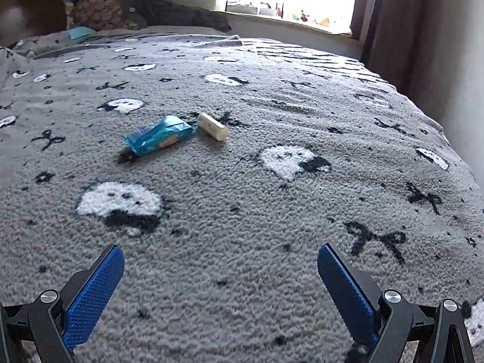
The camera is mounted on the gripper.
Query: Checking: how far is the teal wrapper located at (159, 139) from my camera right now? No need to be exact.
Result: 30 cm
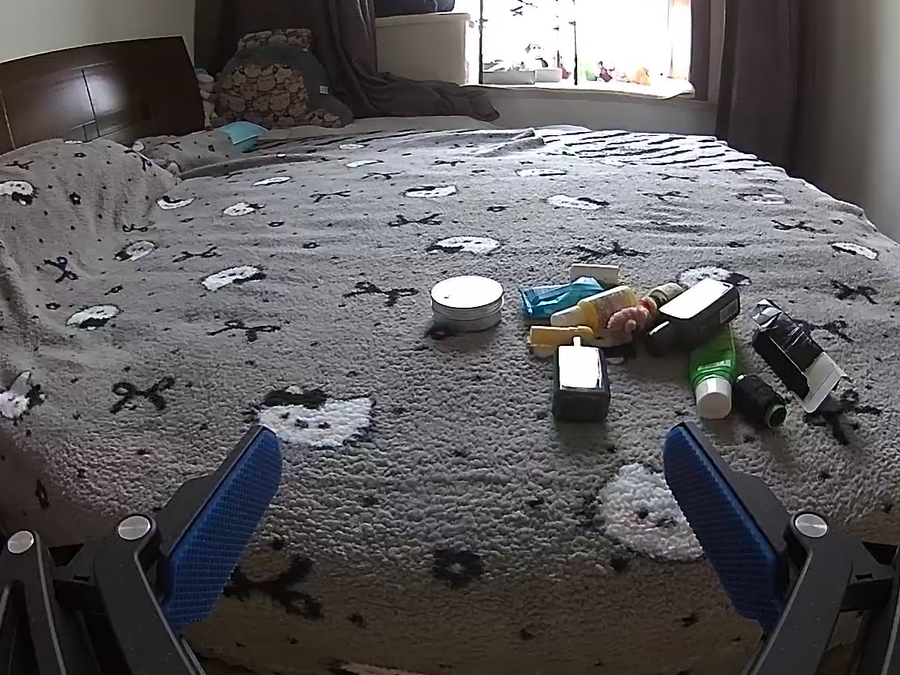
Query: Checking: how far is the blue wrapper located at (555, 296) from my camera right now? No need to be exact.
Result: 46 cm
